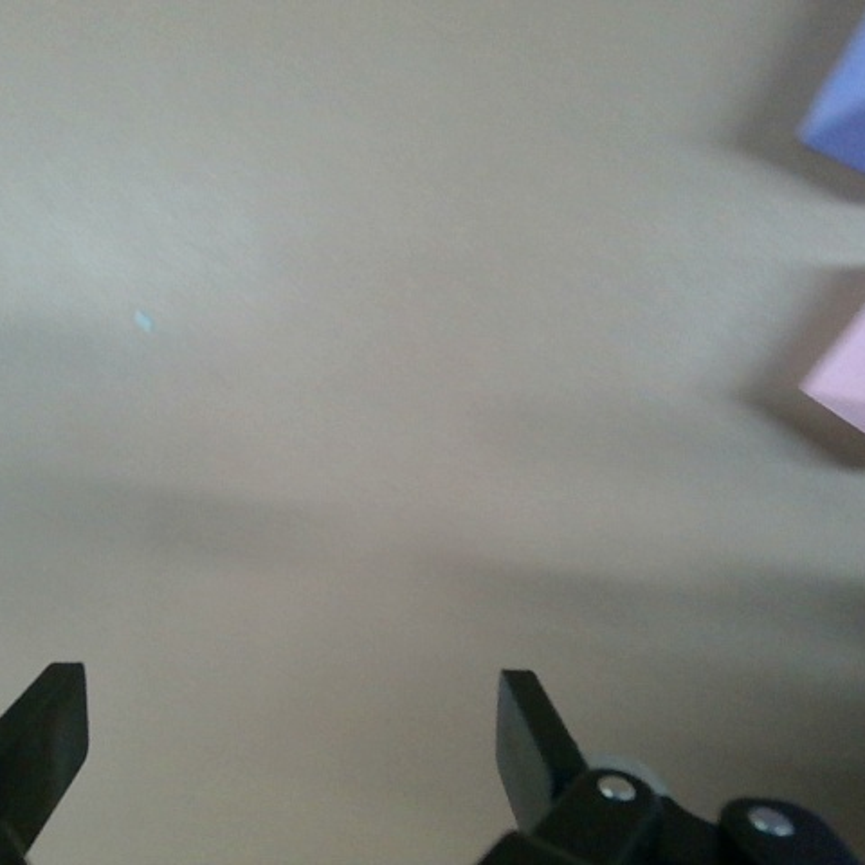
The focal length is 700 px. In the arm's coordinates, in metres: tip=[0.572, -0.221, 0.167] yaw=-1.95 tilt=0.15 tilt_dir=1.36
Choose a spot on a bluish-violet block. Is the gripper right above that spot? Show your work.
Bluish-violet block: pixel (858, 118)
Where the gripper would land: (368, 529)
Gap right in the picture ≈ 0.183 m
Gap up in the picture ≈ 0.163 m
Picture right, in the arm's axes = (cos(yaw), sin(yaw)) = (cos(-1.95), sin(-1.95)) = (-0.370, -0.929)
Picture up, in the arm's axes = (-sin(yaw), cos(yaw)) = (0.929, -0.370)
Move = gap right · picture right + gap up · picture up = 0.183 · (-0.370, -0.929) + 0.163 · (0.929, -0.370) = (0.084, -0.230) m
New position = tip + move = (0.572, -0.221) + (0.084, -0.230) = (0.656, -0.451) m
Length of the move = √(0.084² + (-0.230)²) = 0.245 m
Lined up (within 0.02 m)? 0.245 ≥ 0.02, so no
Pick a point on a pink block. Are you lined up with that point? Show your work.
Pink block: pixel (858, 379)
Where the gripper would land: (368, 529)
Gap right in the picture ≈ 0.194 m
Gap up in the picture ≈ 0.070 m
Picture right, in the arm's axes = (cos(yaw), sin(yaw)) = (cos(-1.95), sin(-1.95)) = (-0.370, -0.929)
Picture up, in the arm's axes = (-sin(yaw), cos(yaw)) = (0.929, -0.370)
Move = gap right · picture right + gap up · picture up = 0.194 · (-0.370, -0.929) + 0.070 · (0.929, -0.370) = (-0.007, -0.206) m
New position = tip + move = (0.572, -0.221) + (-0.007, -0.206) = (0.565, -0.427) m
Length of the move = √((-0.007)² + (-0.206)²) = 0.206 m
Lined up (within 0.02 m)? 0.206 ≥ 0.02, so no
